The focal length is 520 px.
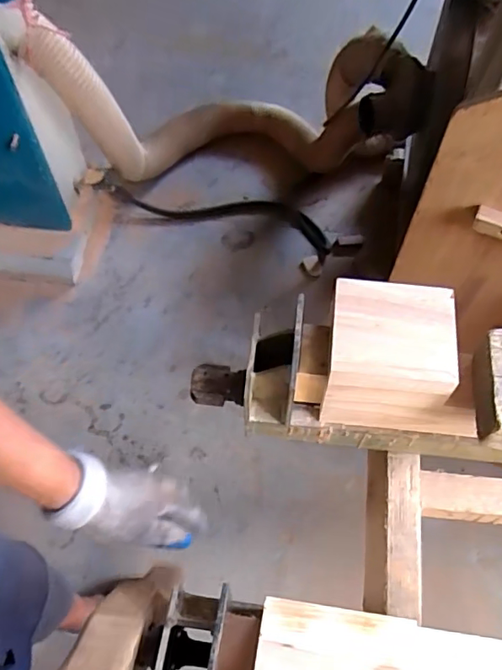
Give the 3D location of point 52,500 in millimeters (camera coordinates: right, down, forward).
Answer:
(-176, 154, 456)

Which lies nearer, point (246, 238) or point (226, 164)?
point (246, 238)

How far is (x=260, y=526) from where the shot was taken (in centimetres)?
128.2

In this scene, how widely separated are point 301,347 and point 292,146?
154.5 centimetres

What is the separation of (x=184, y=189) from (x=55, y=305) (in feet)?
2.037

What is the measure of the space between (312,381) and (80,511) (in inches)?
9.99

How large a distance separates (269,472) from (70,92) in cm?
109.2

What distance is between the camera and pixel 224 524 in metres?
1.290

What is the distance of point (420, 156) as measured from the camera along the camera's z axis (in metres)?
1.591

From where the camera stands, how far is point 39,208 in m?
1.660

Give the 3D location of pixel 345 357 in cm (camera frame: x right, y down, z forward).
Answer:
(8.9, 2.9, 48.4)

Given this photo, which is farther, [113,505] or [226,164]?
[226,164]

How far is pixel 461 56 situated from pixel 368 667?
1412mm

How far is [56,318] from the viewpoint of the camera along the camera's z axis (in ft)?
5.632

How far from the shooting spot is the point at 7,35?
4.457ft

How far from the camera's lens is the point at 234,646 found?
381 millimetres

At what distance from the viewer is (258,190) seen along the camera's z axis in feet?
6.352

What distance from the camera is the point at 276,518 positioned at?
1282mm

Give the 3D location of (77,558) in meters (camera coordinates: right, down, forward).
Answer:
(-0.420, 0.559, 1.212)

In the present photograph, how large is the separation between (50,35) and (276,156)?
0.844 m

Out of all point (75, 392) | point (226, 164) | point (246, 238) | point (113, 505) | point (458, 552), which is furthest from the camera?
point (226, 164)

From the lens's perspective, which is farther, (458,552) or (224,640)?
(458,552)

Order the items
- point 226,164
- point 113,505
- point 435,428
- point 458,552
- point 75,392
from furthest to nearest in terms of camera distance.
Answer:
point 226,164
point 75,392
point 458,552
point 435,428
point 113,505
